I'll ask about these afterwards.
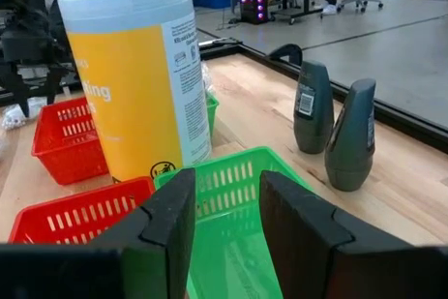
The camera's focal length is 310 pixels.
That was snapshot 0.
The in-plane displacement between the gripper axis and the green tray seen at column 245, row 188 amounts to 35 mm right and 108 mm down.
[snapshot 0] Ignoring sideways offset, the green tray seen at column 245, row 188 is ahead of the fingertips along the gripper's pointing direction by 169 mm.
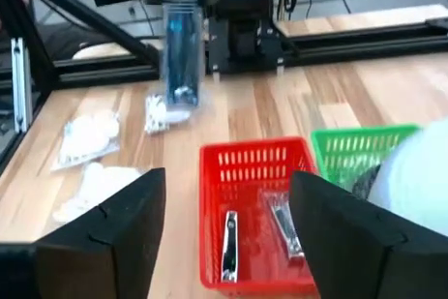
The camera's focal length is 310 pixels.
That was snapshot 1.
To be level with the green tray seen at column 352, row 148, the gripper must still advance 220 mm.
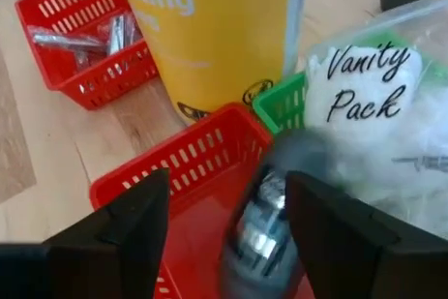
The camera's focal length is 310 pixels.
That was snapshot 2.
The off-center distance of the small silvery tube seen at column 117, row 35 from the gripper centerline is 94 mm left.
